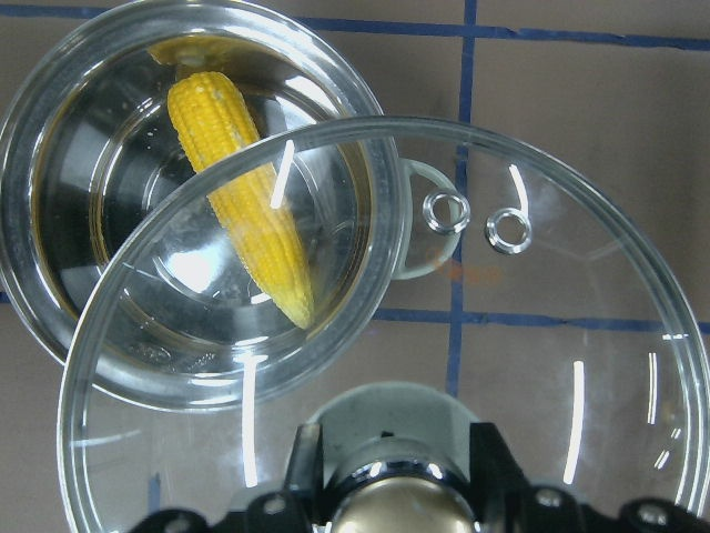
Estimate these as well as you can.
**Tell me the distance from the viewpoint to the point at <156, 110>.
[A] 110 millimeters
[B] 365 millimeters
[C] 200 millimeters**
B

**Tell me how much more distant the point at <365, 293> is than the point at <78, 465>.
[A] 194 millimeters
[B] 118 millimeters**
B

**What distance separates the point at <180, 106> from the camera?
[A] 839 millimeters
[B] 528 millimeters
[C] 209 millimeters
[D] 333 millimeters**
D

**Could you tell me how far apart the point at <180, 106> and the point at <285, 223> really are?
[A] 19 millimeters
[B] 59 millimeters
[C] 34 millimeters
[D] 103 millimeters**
D

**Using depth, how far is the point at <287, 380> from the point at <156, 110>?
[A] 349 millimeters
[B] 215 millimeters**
B

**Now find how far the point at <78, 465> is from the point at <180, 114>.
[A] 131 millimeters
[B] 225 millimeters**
B

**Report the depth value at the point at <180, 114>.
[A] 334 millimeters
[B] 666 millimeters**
A

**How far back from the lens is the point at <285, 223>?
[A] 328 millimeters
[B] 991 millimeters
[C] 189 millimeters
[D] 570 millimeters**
A

